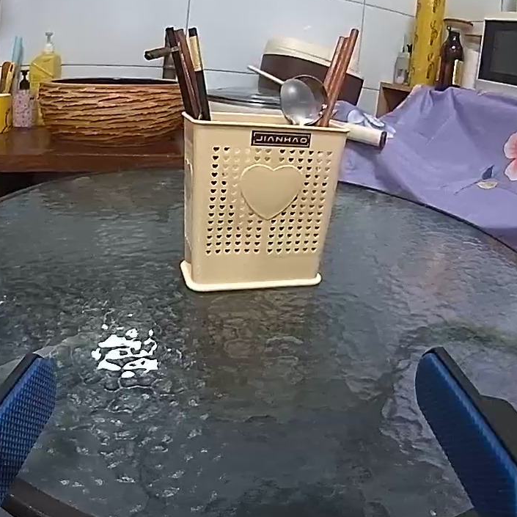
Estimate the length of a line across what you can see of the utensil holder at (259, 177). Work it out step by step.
True size ≈ 13.8 cm
Opposite edges: (185, 202), (332, 203)
Size in pixels = √((332 − 185)² + (203 − 202)²) = 147 px
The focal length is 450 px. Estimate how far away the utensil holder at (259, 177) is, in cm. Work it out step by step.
Distance from the camera = focal length × true size / size in pixels = 450 × 13.8 / 147 = 42.2 cm
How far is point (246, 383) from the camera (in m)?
0.303
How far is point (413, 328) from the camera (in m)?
0.384
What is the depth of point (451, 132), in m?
1.088
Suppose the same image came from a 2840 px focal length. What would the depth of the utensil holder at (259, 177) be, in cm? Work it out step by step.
Distance from the camera = focal length × true size / size in pixels = 2840 × 13.8 / 147 = 266.6 cm
